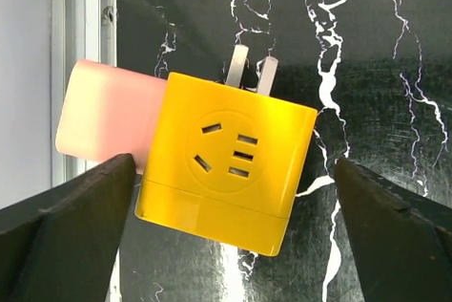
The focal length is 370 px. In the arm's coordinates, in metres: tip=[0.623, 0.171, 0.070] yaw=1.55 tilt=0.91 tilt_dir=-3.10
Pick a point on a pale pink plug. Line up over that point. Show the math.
Pale pink plug: at (112, 105)
Going straight down, the gripper lands at: (234, 164)
Offset right in the image: about -0.053 m
Offset up in the image: about 0.024 m
Image right, in the arm's axes = (cos(yaw), sin(yaw)) = (cos(1.55), sin(1.55)) = (0.021, 1.000)
Image up, in the arm's axes = (-sin(yaw), cos(yaw)) = (-1.000, 0.021)
Move = offset right * image right + offset up * image up = -0.053 * (0.021, 1.000) + 0.024 * (-1.000, 0.021) = (-0.025, -0.052) m
Goal = tip + move = (0.623, 0.171) + (-0.025, -0.052) = (0.598, 0.119) m
Length of the move = sqrt((-0.025)^2 + (-0.052)^2) = 0.058 m
Lined up before the move (within 0.02 m)? 0.058 >= 0.02, so no
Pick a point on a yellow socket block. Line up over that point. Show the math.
Yellow socket block: at (231, 145)
Going straight down, the gripper lands at: (234, 164)
Offset right in the image: about -0.001 m
Offset up in the image: about 0.008 m
Image right, in the arm's axes = (cos(yaw), sin(yaw)) = (cos(1.55), sin(1.55)) = (0.021, 1.000)
Image up, in the arm's axes = (-sin(yaw), cos(yaw)) = (-1.000, 0.021)
Move = offset right * image right + offset up * image up = -0.001 * (0.021, 1.000) + 0.008 * (-1.000, 0.021) = (-0.008, -0.001) m
Goal = tip + move = (0.623, 0.171) + (-0.008, -0.001) = (0.615, 0.170) m
Length of the move = sqrt((-0.008)^2 + (-0.001)^2) = 0.008 m
Lined up before the move (within 0.02 m)? 0.008 < 0.02, so yes
